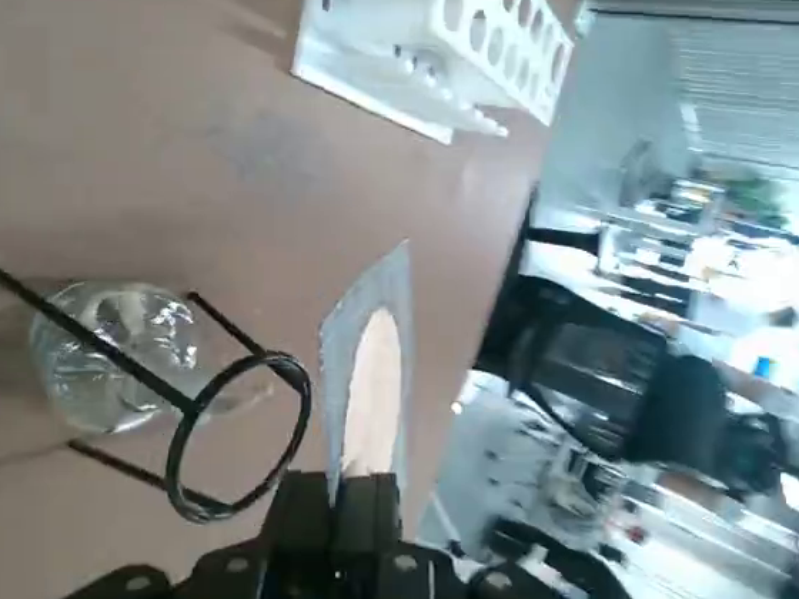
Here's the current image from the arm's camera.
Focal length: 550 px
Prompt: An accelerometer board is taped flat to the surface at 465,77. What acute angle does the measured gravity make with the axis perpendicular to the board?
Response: 84°

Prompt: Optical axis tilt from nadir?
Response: 62°

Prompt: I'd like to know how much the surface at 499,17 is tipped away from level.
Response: 4°

